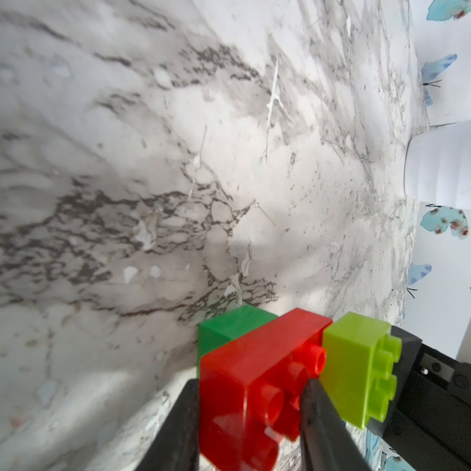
- Is the lime green brick near (355, 367) closer to the image's left edge than to its right edge?
- No
- From the camera's angle, does the dark green brick near (228, 330) head right if it's pushed away from the lime green brick near (355, 367)?
- No
